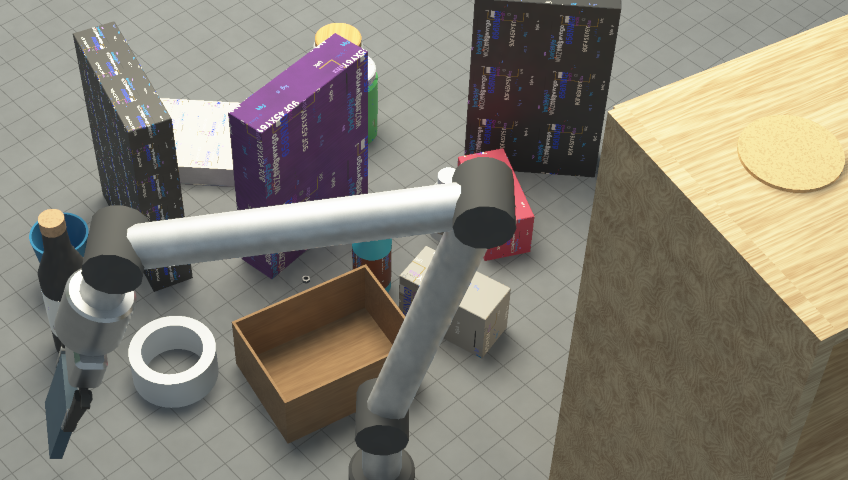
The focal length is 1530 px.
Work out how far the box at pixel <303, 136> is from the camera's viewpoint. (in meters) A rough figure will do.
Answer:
1.9 m
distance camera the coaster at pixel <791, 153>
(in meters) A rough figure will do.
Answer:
1.3 m
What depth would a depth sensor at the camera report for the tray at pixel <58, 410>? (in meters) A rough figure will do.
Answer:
1.7 m
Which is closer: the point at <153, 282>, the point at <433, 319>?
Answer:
the point at <433, 319>
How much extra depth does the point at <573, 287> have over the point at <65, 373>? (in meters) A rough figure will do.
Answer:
0.4 m
